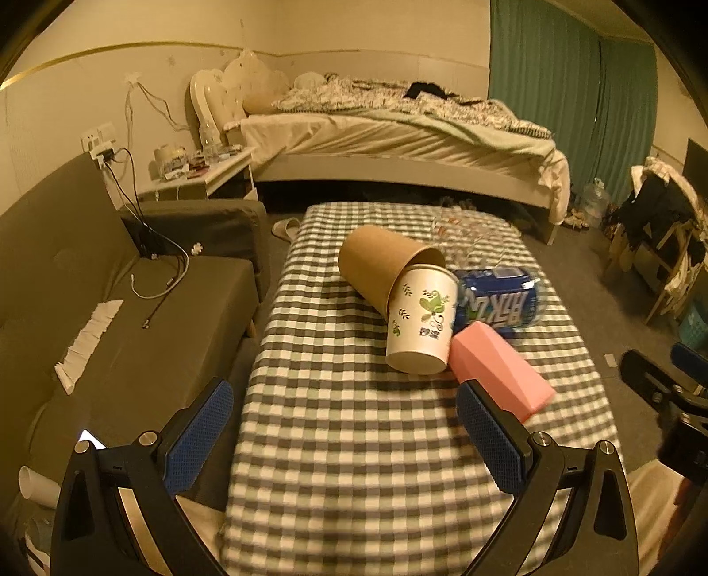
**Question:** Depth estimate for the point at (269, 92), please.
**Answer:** 1.54 metres

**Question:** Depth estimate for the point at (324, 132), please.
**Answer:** 1.13 metres

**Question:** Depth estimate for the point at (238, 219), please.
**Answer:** 0.67 metres

